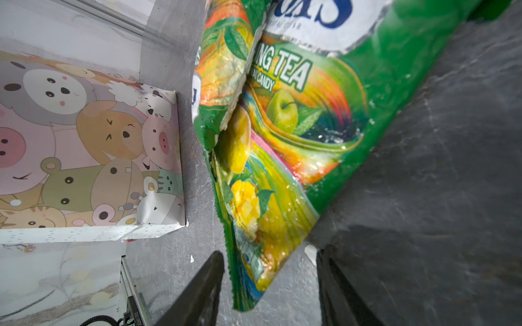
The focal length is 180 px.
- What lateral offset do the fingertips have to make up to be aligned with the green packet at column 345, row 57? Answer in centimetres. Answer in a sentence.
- It's 2.8 centimetres right.
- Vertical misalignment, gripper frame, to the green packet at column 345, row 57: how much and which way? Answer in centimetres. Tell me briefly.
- Roughly 8.7 centimetres up.
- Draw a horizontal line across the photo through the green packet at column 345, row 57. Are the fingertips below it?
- Yes.
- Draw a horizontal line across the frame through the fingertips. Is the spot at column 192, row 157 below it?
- No.
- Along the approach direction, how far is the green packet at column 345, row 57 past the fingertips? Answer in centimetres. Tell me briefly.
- The green packet at column 345, row 57: 1.1 centimetres.
